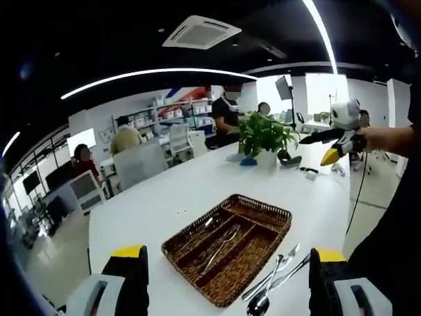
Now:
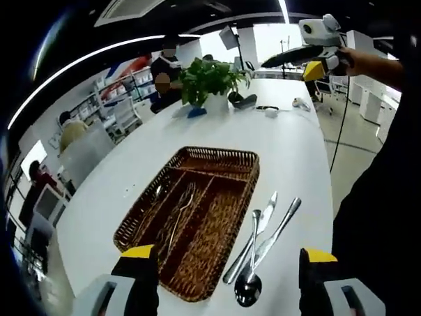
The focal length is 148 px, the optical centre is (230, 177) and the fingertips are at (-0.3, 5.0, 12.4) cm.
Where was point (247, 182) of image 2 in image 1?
[278, 233]
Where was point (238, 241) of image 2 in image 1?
[260, 273]
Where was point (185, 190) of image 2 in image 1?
[230, 228]
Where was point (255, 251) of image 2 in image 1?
[271, 283]
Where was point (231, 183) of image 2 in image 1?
[266, 231]
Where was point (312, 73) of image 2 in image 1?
[331, 158]
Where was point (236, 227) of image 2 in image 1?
[263, 263]
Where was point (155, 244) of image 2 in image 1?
[195, 260]
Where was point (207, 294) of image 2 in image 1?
[227, 303]
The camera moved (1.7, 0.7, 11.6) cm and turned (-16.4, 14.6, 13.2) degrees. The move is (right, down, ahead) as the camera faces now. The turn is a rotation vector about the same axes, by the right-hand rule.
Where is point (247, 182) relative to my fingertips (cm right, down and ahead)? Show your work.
Match in image 1: (278, 233)
Lens distortion: small
Corrected for the turn = (278, 233) rotated by (16.4, -14.6, -13.2) degrees = (243, 180)
Parallax in x = 243 - 247 = -4 px, too small to triangulate
Depth ≈ 30.8 cm
Right of the camera = (x - centre x) * depth / focal length = (247 - 230) * 30.8 / 148 = 3.5 cm
Down from the camera = (y - centre y) * depth / focal length = (182 - 177) * 30.8 / 148 = 1.0 cm
From the fingertips = (right, down, depth) - fingertips = (3.5, 1.0, 30.8) - (-0.3, 5.0, 12.4) = (3.8, -4.0, 18.4) cm
Is that point where the fingertips would close? no
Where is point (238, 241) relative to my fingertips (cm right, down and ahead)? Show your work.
Match in image 1: (260, 273)
Lens distortion: too large to triangulate
Depth ≈ 26.7 cm
Right of the camera ≈ 1.4 cm
Down from the camera ≈ 12.4 cm
From the fingertips = (right, down, depth) - fingertips = (1.4, 12.4, 26.7) - (-0.3, 5.0, 12.4) = (1.7, 7.4, 14.3) cm
Is that point where the fingertips would close? no
